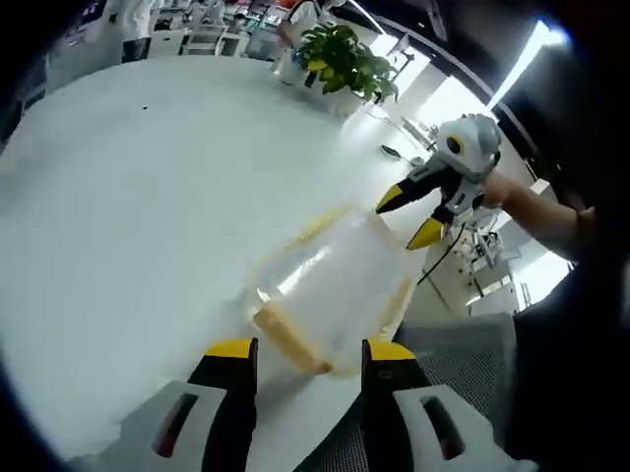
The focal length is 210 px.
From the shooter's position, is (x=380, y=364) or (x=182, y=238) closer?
(x=380, y=364)

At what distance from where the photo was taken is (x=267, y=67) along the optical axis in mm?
724

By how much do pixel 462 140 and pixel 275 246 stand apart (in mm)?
257

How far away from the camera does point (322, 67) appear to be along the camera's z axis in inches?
17.85

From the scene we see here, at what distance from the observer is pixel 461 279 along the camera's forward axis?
2.445 meters

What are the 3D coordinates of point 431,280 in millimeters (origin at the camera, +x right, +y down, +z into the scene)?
(1293, 407, 1967)

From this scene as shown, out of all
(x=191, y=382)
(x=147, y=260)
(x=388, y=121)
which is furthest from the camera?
(x=388, y=121)

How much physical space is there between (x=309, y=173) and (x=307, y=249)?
0.738 feet

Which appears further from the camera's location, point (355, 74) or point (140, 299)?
point (355, 74)

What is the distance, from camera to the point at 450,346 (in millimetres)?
209

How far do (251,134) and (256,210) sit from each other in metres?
0.190

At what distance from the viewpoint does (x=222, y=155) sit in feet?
0.912

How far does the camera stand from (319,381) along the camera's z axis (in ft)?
0.592

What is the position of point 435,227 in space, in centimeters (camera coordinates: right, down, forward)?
(14.1, -1.8, 20.8)

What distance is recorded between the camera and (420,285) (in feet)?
5.950

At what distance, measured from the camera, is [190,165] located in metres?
0.239

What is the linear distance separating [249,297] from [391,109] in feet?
17.192
